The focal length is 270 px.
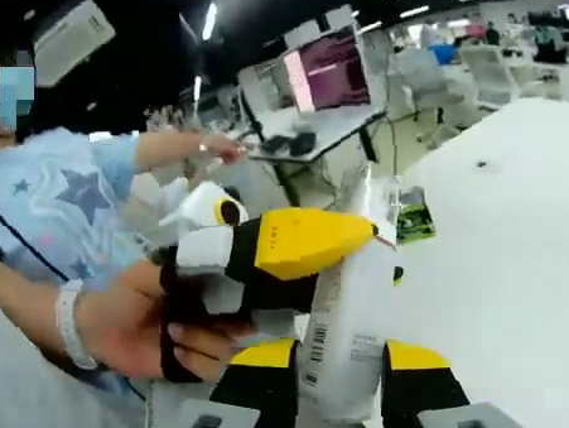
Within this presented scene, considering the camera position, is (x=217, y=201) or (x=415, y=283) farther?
(x=415, y=283)

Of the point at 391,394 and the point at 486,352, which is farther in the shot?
the point at 486,352

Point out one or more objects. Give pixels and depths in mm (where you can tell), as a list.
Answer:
- white table (548, 282): 184 mm
- white clear-capped pump bottle (350, 320)

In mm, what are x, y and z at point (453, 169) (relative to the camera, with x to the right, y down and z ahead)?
(352, -97, 475)

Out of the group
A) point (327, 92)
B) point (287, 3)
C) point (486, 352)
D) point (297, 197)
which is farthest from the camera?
point (297, 197)

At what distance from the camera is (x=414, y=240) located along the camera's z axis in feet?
1.204

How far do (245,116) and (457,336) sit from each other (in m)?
1.338

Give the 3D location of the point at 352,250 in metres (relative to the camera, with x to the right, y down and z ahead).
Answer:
(0.026, 0.014, 0.098)

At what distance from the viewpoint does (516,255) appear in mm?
241

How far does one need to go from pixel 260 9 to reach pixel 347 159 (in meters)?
1.549

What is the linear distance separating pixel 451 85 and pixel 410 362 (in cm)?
283.4

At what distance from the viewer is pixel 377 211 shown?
11.1cm

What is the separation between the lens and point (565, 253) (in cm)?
19.0

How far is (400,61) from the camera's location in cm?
225.8

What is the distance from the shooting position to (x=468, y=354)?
19.0cm

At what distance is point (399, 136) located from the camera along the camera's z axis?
271.5cm

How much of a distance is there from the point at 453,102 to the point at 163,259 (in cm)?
267.0

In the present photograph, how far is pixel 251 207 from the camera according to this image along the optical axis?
183.0 centimetres
